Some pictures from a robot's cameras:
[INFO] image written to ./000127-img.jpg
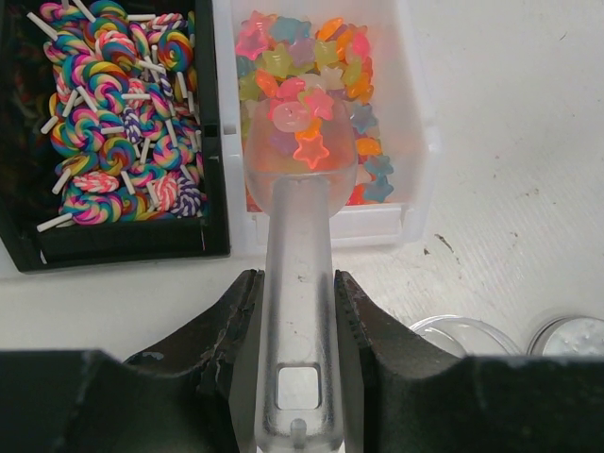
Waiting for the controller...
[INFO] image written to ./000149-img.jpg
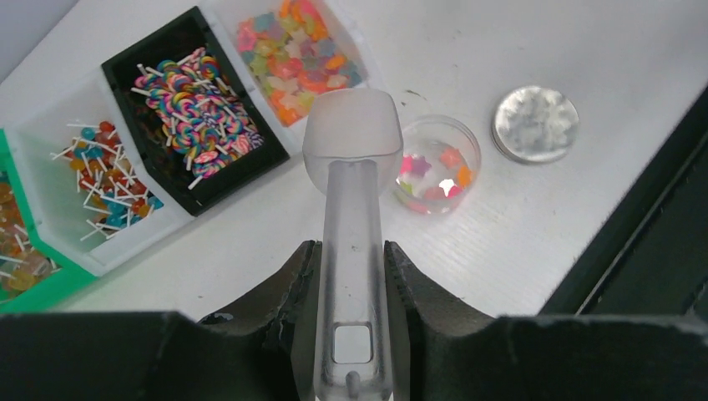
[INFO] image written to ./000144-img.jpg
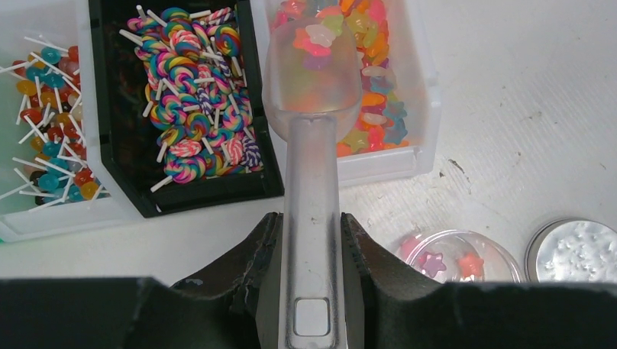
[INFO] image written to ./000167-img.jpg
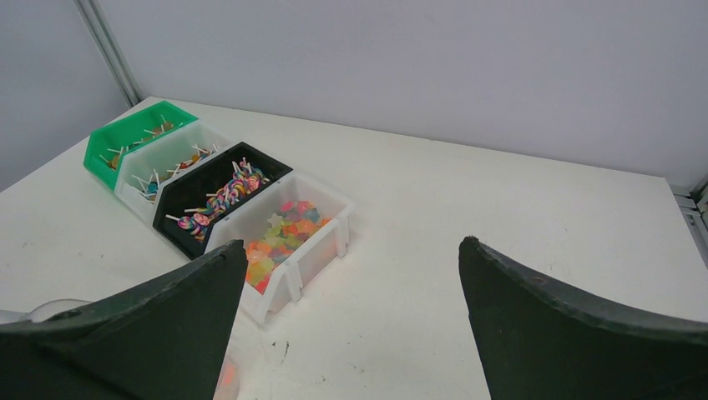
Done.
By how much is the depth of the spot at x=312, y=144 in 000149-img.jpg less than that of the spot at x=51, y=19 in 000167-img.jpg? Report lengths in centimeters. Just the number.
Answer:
52.0
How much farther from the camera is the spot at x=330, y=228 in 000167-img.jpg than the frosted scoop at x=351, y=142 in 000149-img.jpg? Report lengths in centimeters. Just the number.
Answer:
27.5
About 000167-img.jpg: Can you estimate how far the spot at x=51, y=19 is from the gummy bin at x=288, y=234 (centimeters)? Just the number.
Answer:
67.2
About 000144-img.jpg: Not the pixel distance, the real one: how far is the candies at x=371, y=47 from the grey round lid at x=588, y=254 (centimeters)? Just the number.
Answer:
25.2
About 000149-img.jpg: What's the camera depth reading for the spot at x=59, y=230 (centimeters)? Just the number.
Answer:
35.4
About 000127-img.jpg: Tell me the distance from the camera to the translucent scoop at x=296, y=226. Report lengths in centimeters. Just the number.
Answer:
15.3
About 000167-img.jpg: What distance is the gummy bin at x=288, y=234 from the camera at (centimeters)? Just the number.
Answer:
50.6
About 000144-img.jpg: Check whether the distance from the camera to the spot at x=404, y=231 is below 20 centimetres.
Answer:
nope
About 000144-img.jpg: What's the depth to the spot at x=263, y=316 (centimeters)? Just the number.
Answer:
8.8
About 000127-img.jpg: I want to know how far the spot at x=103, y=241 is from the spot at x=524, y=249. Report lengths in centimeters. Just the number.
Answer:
28.6
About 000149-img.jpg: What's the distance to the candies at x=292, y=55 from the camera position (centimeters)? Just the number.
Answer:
40.7
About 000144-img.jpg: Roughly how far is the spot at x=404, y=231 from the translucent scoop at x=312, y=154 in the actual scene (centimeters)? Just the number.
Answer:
16.7
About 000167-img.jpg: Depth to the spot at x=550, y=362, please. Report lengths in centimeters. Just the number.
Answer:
8.0
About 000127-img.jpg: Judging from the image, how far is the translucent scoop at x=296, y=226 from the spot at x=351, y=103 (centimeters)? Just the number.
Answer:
16.7
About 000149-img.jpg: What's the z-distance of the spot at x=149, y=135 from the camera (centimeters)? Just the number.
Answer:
37.7
